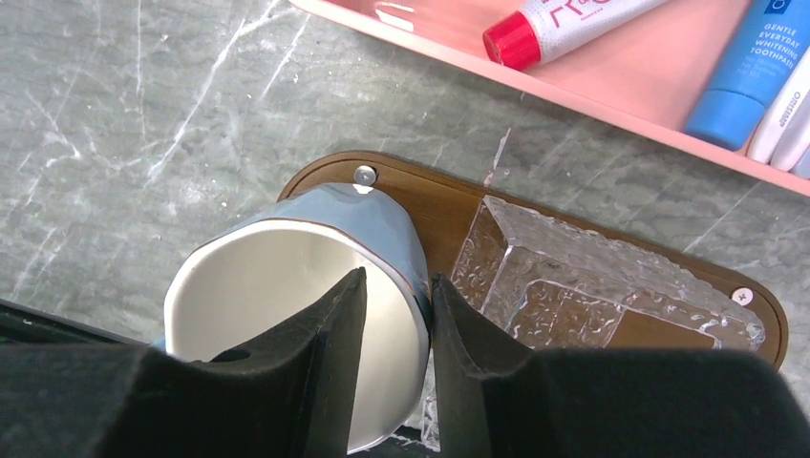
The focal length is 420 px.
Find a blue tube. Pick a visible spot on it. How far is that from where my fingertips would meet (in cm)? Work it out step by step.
Where the fingertips would meet: at (396, 279), depth ≈ 14.9 cm
Blue tube: at (769, 43), depth ≈ 19.6 cm
Ahead = object depth − fingertip depth = 19.6 − 14.9 = 4.7 cm
Right of the fingertips ≈ 17.6 cm
Down from the fingertips ≈ -10.7 cm
Distance = √(ahead² + right² + down²) = √(4.7² + 17.6² + (-10.7)²) = 21.1 cm
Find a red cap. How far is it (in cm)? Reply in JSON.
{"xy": [510, 38], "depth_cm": 20.1}
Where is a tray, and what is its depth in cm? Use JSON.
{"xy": [631, 80], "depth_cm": 22.7}
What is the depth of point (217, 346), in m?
0.141
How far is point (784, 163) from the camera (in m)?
0.217
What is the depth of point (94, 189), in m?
0.259
